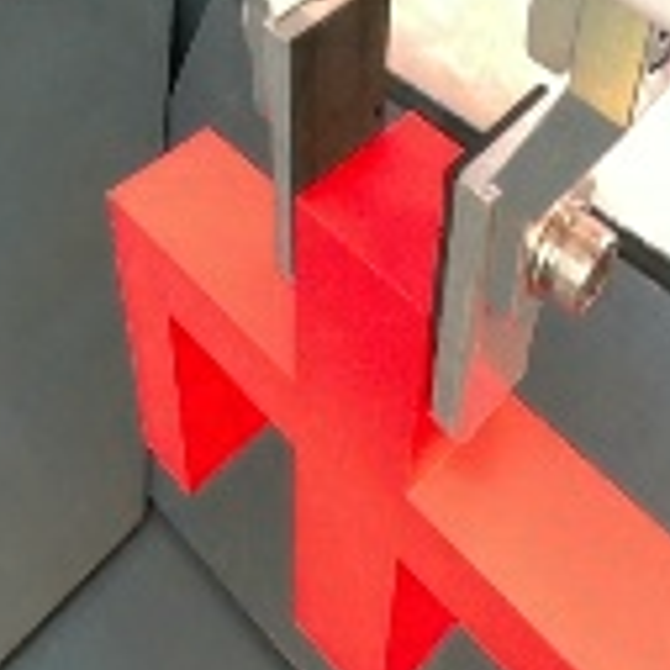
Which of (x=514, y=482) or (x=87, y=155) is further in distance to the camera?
(x=87, y=155)

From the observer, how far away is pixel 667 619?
146 mm

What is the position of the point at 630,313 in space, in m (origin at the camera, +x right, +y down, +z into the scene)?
(0.117, -0.006, 0.328)

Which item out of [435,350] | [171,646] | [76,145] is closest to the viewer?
[435,350]

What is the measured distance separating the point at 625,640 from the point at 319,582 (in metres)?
0.082

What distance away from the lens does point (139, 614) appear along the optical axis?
41.6 centimetres

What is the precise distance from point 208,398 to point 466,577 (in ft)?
0.334

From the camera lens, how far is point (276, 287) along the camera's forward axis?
191 mm

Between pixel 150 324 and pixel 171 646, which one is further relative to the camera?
pixel 171 646

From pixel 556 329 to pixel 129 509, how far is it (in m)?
0.233

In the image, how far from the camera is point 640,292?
327mm

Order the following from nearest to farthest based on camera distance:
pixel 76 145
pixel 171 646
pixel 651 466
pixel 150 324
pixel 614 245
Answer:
pixel 614 245 → pixel 150 324 → pixel 651 466 → pixel 171 646 → pixel 76 145

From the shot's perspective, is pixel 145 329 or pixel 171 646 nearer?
pixel 145 329

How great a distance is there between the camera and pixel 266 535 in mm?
409

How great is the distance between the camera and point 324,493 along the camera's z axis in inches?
7.23

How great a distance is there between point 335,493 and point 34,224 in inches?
11.45

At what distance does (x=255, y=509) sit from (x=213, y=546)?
3.1 centimetres

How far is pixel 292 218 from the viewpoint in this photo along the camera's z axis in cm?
15.5

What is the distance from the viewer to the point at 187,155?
216 mm

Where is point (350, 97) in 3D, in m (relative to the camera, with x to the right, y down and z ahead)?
(0.003, -0.031, 0.152)

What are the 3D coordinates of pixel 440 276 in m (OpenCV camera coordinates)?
(0.017, -0.007, 0.133)

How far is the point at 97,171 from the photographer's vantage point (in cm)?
44.1

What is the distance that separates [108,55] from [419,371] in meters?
0.345
